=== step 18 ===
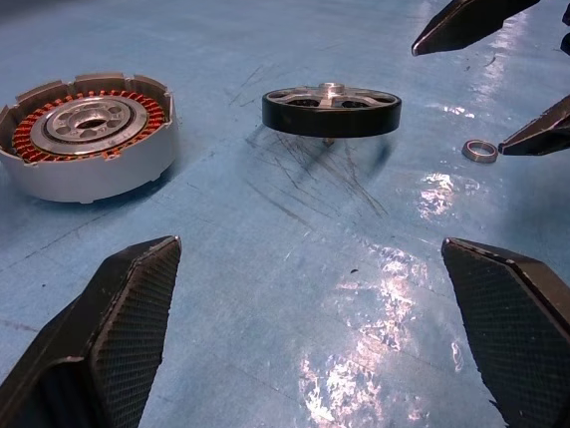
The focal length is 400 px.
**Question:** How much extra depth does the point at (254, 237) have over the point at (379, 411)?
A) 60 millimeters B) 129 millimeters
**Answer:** A) 60 millimeters

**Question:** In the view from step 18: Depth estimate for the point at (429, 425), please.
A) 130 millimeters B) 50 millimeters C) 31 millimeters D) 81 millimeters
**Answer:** A) 130 millimeters

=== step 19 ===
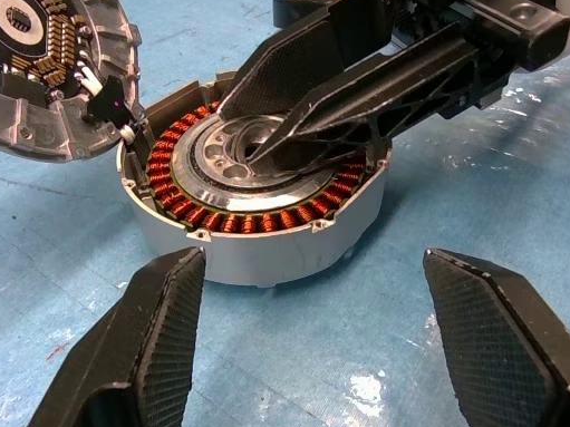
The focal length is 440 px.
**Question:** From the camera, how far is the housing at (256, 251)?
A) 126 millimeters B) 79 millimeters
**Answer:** A) 126 millimeters

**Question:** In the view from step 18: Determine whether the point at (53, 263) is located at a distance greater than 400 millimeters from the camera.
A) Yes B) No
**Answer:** B) No

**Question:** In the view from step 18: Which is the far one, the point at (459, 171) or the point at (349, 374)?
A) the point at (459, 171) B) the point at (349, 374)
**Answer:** A) the point at (459, 171)

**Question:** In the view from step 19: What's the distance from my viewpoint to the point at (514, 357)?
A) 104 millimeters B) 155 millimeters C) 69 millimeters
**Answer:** C) 69 millimeters

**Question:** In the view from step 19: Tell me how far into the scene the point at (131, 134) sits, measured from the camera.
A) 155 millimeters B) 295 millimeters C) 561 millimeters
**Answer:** A) 155 millimeters

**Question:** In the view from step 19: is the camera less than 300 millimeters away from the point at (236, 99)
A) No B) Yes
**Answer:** B) Yes

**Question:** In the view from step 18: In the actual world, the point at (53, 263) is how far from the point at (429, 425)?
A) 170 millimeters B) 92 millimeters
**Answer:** A) 170 millimeters

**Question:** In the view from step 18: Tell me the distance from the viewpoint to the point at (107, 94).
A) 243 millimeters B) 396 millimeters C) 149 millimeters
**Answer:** A) 243 millimeters

